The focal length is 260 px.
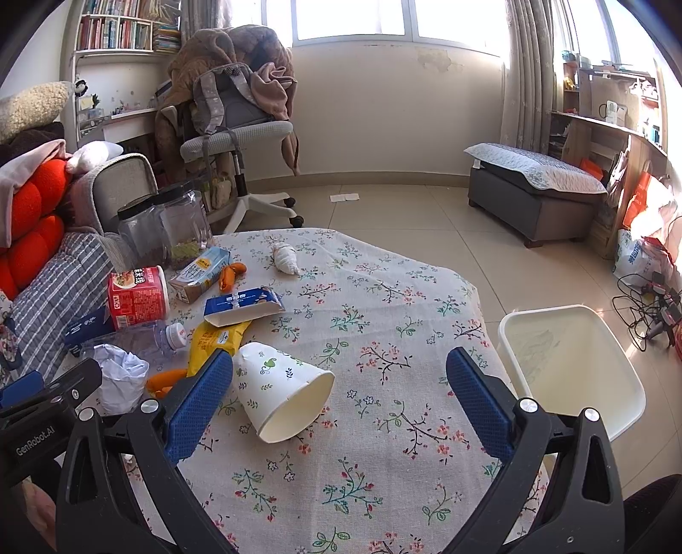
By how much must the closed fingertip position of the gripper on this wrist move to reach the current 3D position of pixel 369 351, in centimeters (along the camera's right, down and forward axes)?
(2.9, 4.2, 14.3)

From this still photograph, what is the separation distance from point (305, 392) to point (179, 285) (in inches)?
11.04

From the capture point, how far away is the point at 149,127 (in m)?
0.846

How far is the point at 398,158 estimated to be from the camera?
1652 mm

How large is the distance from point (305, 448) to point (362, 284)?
24.2 cm

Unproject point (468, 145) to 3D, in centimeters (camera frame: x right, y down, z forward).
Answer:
(89.2, -93.0, 151.5)

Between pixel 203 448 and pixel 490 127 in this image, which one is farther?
pixel 490 127

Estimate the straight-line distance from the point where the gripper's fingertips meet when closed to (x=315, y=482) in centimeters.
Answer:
13.4

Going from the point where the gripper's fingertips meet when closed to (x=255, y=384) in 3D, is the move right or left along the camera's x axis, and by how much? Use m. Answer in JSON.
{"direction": "left", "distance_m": 0.071}

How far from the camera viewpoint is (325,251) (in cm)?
47.4

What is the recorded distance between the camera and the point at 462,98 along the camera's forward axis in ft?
4.343

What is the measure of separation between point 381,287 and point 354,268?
84 millimetres

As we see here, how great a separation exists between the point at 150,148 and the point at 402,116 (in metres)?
1.595

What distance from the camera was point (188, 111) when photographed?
912mm

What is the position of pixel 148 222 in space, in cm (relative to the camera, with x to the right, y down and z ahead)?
(-38.6, -11.3, 41.7)

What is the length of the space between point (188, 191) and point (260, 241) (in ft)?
0.597

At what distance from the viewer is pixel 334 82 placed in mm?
1372

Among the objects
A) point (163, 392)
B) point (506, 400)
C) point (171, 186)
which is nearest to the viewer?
point (506, 400)

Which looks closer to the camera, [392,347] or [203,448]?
[203,448]

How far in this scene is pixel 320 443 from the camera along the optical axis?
0.636 feet

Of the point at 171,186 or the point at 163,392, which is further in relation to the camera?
the point at 171,186

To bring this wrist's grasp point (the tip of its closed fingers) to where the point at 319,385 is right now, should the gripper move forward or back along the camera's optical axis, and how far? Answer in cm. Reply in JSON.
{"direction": "forward", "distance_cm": 8.3}

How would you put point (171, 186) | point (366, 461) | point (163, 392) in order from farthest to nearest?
1. point (171, 186)
2. point (163, 392)
3. point (366, 461)

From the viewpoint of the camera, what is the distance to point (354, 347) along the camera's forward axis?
27.9 cm

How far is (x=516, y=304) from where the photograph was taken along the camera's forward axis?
68.1 centimetres

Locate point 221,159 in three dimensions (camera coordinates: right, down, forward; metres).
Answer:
(-0.708, -0.706, 1.336)

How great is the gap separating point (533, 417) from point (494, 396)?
17 mm
